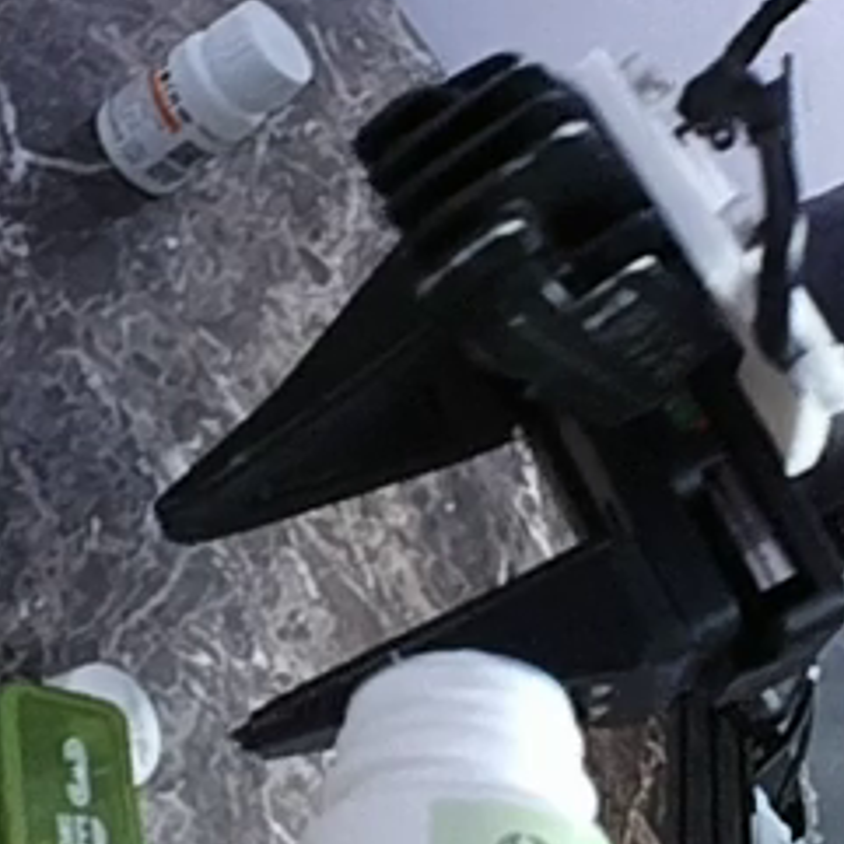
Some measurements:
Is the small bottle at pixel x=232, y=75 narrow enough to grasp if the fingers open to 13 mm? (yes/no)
no

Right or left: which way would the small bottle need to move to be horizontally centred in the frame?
right

